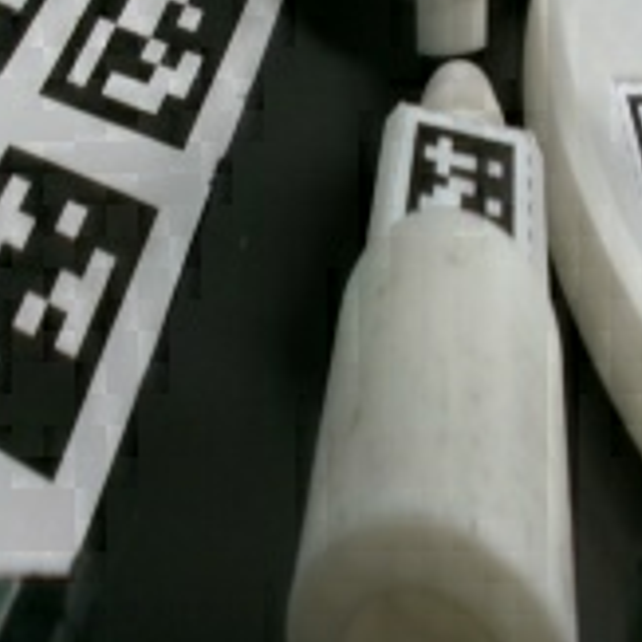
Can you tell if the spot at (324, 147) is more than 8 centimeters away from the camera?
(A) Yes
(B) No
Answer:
A
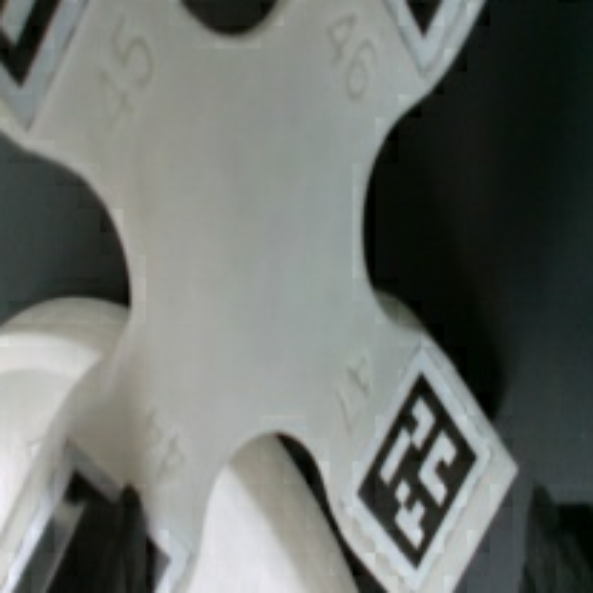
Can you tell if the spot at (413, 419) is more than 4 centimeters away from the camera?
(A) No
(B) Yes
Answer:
B
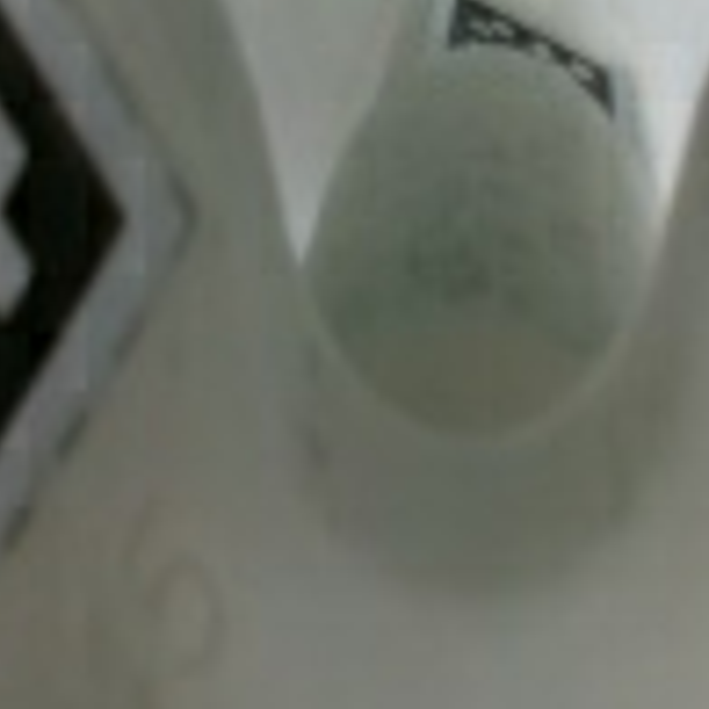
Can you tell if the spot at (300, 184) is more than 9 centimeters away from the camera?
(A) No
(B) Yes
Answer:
B
